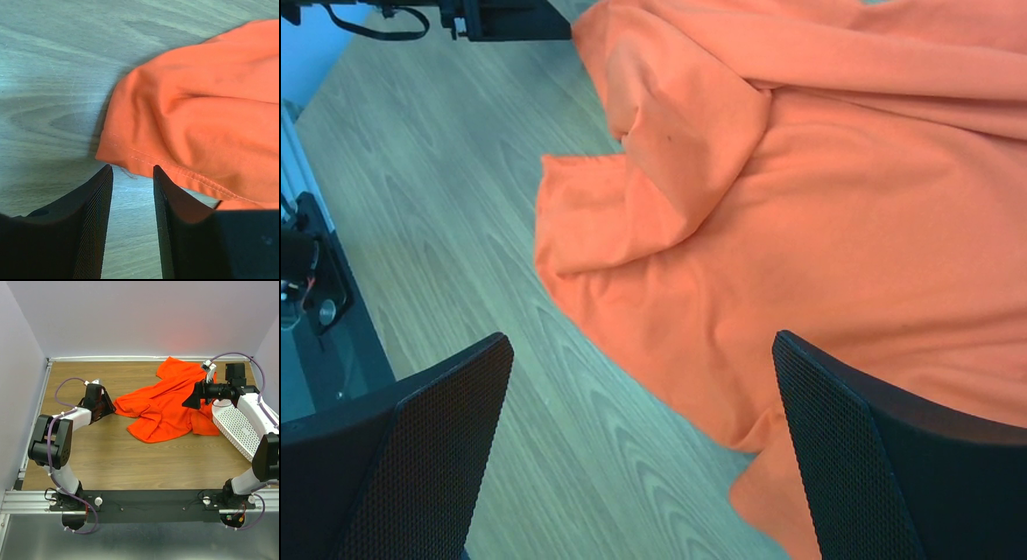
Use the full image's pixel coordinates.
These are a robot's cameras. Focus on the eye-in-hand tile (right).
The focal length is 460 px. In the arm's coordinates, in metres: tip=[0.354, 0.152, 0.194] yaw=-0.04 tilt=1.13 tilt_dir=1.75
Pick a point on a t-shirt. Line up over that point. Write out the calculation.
T-shirt: at (841, 210)
Where the gripper would land: (760, 362)
Error right in the image ≈ 0.059 m
Error up in the image ≈ 0.097 m
Image right, in the arm's axes = (cos(yaw), sin(yaw)) = (cos(-0.04), sin(-0.04)) = (0.999, -0.040)
Image up, in the arm's axes = (-sin(yaw), cos(yaw)) = (0.040, 0.999)
Move = error right × image right + error up × image up = 0.059 × (0.999, -0.040) + 0.097 × (0.040, 0.999) = (0.063, 0.095) m
New position = tip + move = (0.354, 0.152) + (0.063, 0.095) = (0.417, 0.247) m
Length of the move = √(0.063² + 0.095²) = 0.114 m
Lined up to begin with (within 0.02 m)? 0.114 ≥ 0.02, so no
